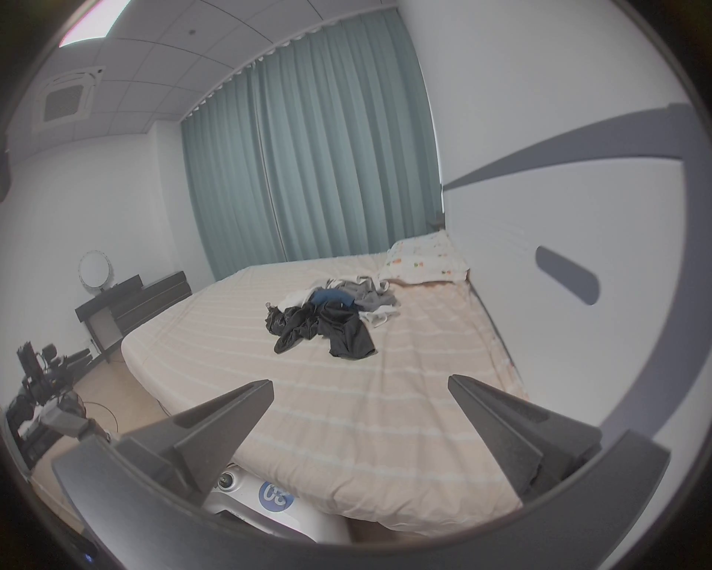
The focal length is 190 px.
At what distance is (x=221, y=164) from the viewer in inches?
74.94

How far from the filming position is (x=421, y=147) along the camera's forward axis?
54.20 inches

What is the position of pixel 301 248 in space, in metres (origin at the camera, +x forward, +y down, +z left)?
(2.093, -0.414, 0.604)

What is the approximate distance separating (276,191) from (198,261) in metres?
1.84

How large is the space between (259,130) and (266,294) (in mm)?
1897

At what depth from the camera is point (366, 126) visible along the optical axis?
140.6 cm

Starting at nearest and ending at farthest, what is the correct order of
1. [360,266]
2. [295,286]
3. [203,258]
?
[295,286], [360,266], [203,258]

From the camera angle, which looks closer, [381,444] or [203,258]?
[381,444]

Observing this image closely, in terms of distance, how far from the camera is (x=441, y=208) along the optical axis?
155.4 centimetres

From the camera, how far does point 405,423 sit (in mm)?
308

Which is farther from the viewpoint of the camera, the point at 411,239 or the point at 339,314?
the point at 411,239

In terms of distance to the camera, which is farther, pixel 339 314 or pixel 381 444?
pixel 339 314

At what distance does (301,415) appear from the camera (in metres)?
0.36

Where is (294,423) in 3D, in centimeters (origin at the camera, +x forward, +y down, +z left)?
(33.8, 28.9, 12.6)

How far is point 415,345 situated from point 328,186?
5.609 ft

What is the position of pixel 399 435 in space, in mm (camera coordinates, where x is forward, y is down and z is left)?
(288, 270, -80)

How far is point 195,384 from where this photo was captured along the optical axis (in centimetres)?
45.7

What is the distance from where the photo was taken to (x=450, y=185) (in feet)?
3.09

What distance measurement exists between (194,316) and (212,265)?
7.402 ft

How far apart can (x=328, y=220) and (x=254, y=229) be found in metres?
1.02

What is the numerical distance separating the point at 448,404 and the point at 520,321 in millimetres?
225

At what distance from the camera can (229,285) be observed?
140.2 centimetres

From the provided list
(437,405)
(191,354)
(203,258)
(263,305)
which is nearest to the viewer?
(437,405)
